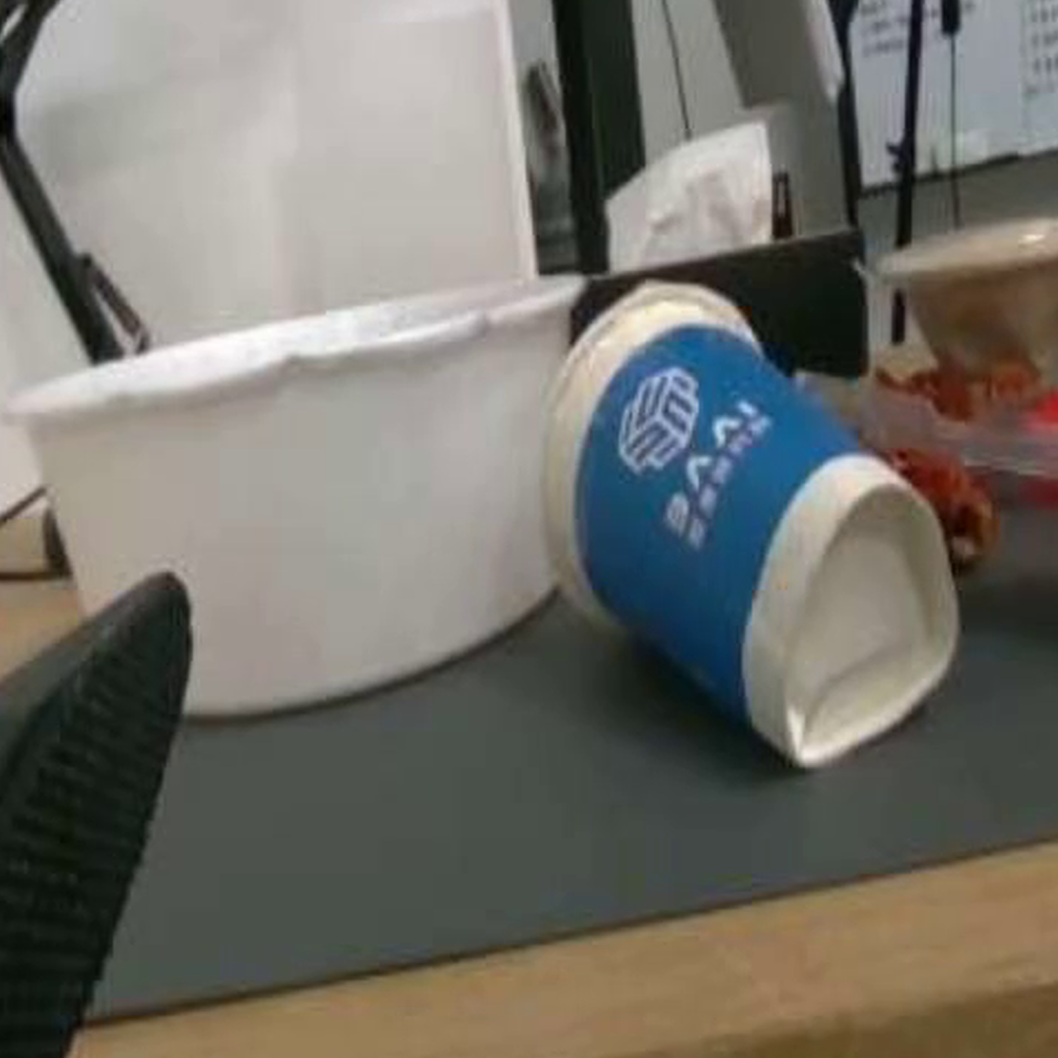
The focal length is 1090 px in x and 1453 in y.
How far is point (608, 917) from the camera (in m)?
0.228
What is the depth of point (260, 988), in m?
0.227
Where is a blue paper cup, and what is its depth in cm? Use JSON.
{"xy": [719, 524], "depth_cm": 27.7}
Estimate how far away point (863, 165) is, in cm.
256.7
